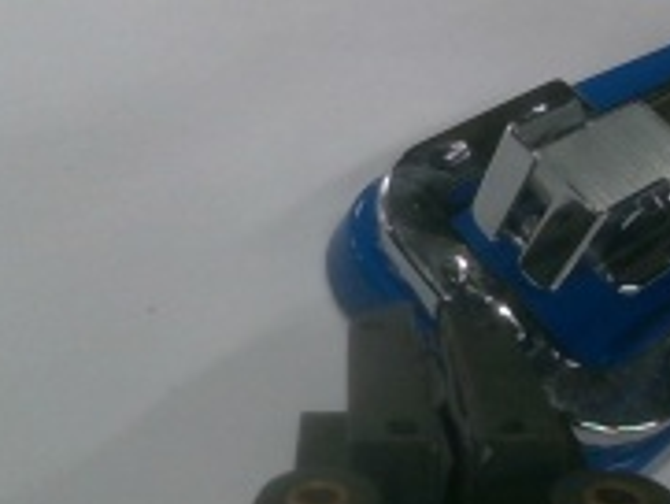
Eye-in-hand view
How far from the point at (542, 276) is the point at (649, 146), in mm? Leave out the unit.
22
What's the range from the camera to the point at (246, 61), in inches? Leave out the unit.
5.8
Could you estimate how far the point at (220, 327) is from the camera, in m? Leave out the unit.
0.116
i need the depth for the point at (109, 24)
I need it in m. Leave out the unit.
0.148
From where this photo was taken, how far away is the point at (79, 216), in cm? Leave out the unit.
12.3
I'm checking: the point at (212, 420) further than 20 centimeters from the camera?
no
